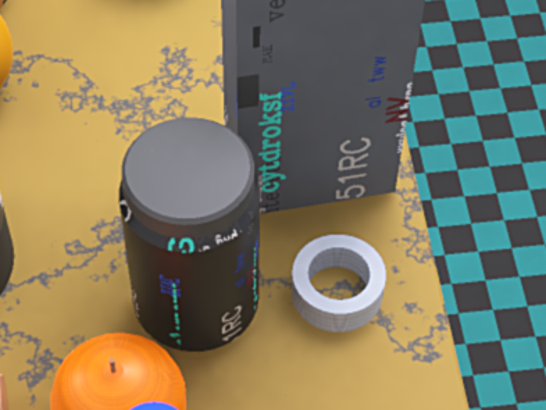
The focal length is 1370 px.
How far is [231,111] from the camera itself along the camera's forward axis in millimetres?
696

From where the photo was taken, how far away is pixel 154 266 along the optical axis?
631 mm

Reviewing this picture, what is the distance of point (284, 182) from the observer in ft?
2.383

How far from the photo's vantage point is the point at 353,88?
67.3 cm

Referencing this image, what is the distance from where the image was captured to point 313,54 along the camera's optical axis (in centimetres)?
64.7

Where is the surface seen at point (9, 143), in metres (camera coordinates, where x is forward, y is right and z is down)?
(0.772, -0.150, -0.035)

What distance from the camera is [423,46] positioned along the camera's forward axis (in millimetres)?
1824

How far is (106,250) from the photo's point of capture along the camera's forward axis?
73.2cm

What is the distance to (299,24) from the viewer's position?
24.69 inches

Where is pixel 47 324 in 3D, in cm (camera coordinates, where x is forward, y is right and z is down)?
(70.5, -11.7, 6.2)
